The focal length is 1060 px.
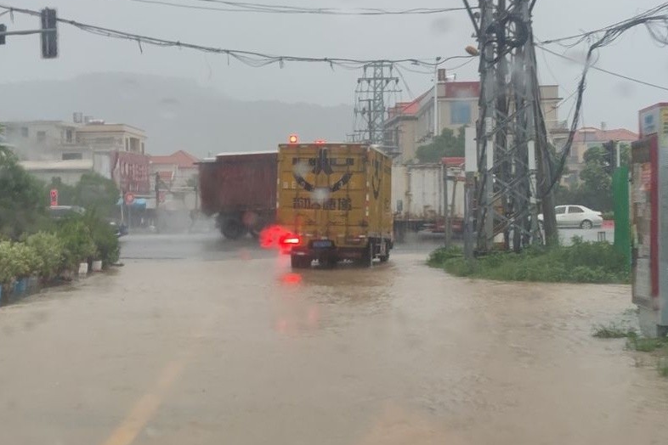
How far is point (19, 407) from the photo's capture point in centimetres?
854

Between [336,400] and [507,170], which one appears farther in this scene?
[507,170]

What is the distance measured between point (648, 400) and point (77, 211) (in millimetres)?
18543

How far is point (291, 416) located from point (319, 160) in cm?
1672

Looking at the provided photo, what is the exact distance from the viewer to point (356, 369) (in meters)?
10.5

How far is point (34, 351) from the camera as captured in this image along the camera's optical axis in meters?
11.5

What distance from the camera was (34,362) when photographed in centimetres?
1078

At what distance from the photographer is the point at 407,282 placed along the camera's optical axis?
21.4 m

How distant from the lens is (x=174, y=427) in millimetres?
7871

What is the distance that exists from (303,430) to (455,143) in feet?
191

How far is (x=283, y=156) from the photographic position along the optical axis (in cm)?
2505

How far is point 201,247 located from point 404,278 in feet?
44.8

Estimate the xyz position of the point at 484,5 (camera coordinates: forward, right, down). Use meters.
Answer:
(22.66, 3.15, -4.57)

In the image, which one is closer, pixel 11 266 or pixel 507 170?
pixel 11 266

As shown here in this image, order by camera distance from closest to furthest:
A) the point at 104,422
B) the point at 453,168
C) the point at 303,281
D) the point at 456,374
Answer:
the point at 104,422
the point at 456,374
the point at 303,281
the point at 453,168

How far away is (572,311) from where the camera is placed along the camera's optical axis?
15.5 metres

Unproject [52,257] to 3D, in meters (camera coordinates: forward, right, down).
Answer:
(19.55, -5.27, 0.66)

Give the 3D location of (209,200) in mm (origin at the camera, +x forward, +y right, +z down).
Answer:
(37595, -4437, -772)

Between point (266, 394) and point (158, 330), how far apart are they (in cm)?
452

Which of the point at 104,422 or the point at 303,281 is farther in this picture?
the point at 303,281

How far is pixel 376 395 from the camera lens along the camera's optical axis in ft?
30.4

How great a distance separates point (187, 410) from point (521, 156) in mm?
15757

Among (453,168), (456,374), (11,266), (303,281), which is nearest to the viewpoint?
(456,374)
